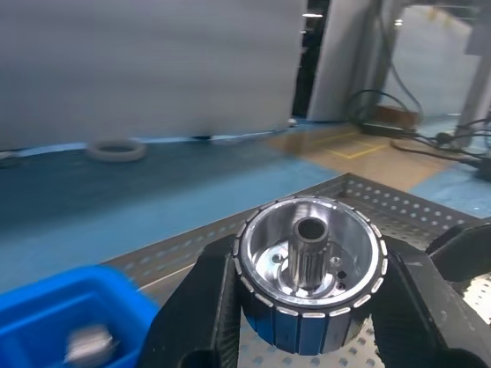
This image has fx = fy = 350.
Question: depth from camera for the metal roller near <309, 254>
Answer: 82 mm

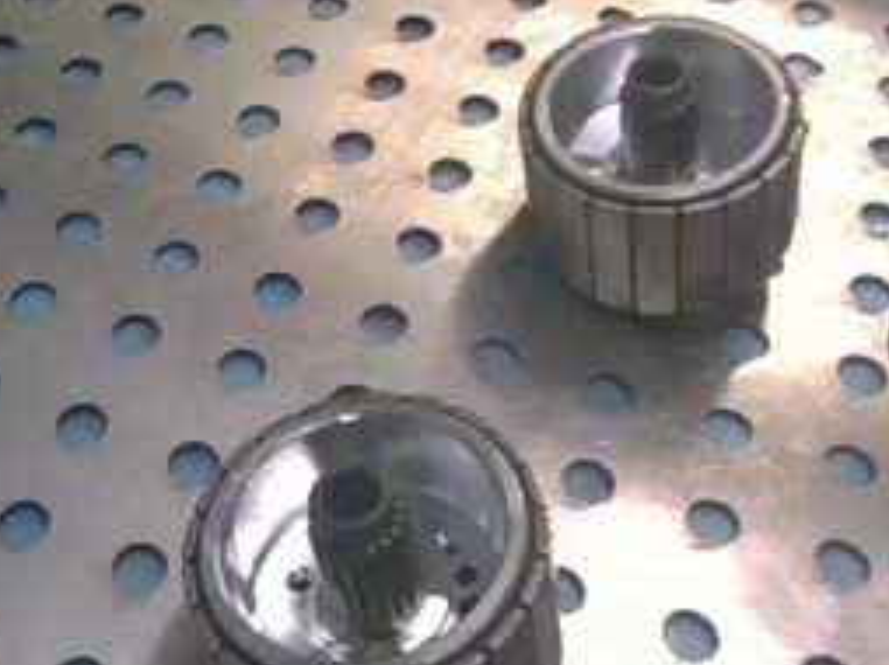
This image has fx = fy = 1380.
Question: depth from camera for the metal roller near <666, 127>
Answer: 178 mm

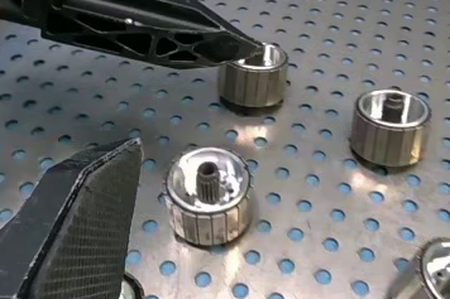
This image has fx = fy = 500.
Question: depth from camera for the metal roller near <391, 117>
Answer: 232 mm

